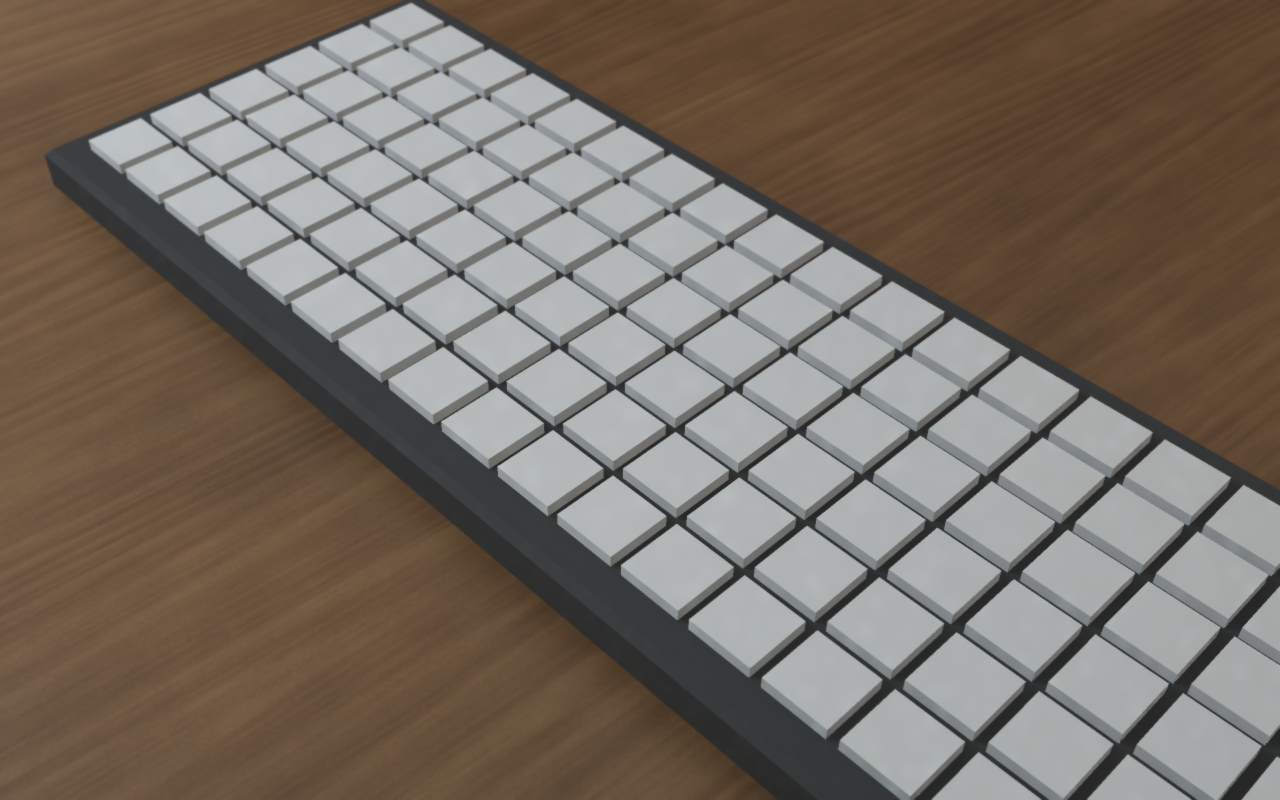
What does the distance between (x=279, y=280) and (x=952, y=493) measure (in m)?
0.169

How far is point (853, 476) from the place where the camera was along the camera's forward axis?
0.316 m

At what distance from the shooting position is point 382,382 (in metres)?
0.338

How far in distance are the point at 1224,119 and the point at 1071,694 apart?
24.4cm

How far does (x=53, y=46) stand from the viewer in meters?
0.471

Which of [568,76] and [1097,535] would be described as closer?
[1097,535]

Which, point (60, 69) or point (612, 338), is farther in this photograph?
point (60, 69)

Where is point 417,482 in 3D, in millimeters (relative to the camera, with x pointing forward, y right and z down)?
(326, -49, 18)

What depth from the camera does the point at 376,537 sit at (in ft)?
1.059

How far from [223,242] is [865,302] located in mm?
161

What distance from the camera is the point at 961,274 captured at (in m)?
0.392

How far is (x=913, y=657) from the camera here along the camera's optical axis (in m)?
0.283

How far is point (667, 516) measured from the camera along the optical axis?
0.310 metres

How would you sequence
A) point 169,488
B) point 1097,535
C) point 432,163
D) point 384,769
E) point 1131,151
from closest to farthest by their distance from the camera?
point 384,769 → point 1097,535 → point 169,488 → point 432,163 → point 1131,151

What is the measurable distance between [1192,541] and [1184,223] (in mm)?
138

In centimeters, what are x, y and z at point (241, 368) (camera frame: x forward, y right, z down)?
(36.2, -9.8, -0.8)

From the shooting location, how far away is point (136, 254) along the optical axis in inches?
15.36
